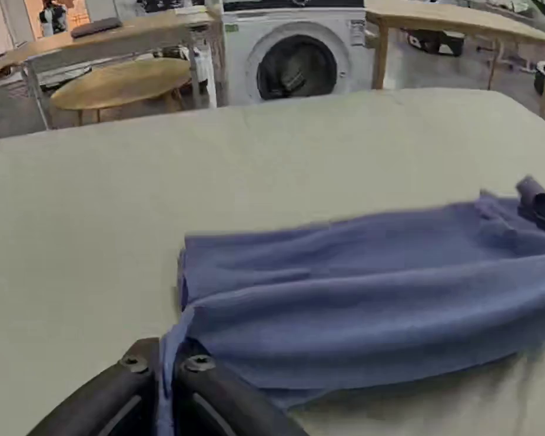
Of the two, point (54, 63) and point (434, 46), the farther is point (434, 46).
Point (115, 210) and point (177, 121) sit about 0.4 metres from each other.
Measured point to point, point (434, 46) and point (203, 10) are 3.5 metres apart.
Relative to the camera, point (203, 10) sits at a depth of 1.2 metres.
